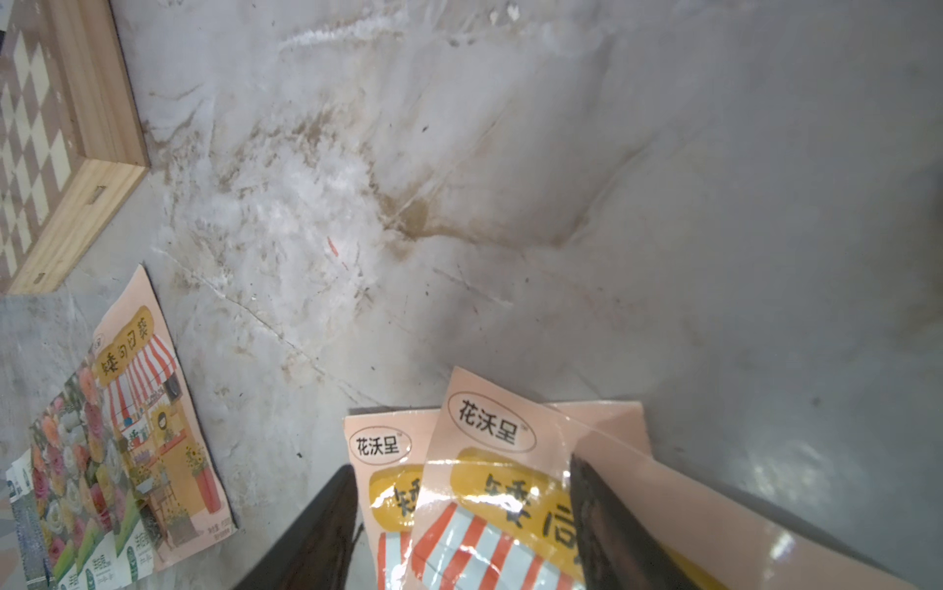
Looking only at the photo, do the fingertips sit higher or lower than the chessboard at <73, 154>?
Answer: The fingertips are lower in the photo.
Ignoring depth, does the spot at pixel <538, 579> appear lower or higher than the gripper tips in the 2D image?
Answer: In the 2D image, the spot at pixel <538, 579> appears lower than the gripper tips.
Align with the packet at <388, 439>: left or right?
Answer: I'd say left.
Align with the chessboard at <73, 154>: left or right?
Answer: I'd say left.
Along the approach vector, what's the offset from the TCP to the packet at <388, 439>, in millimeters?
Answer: Approx. 30 millimeters.
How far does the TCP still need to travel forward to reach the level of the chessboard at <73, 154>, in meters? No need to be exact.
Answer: About 0.13 meters.
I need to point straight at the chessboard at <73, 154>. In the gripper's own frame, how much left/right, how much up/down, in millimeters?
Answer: Move the gripper 218 millimeters to the left and 70 millimeters up.
